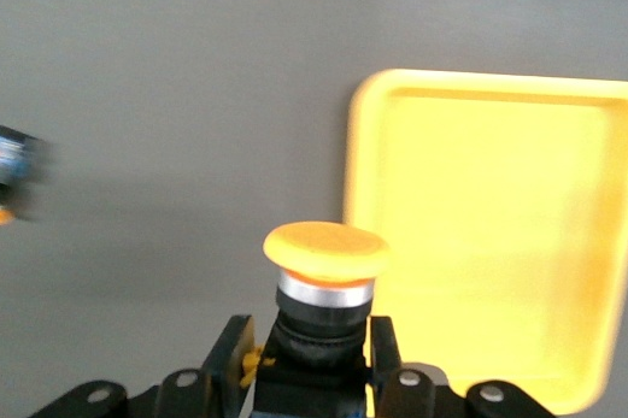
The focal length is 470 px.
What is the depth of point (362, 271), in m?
0.128
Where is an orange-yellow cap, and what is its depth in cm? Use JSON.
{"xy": [326, 253], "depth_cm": 12.9}
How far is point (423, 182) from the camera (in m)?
0.429
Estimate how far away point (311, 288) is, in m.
0.128
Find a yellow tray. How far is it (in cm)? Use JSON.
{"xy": [500, 184], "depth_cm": 43.5}
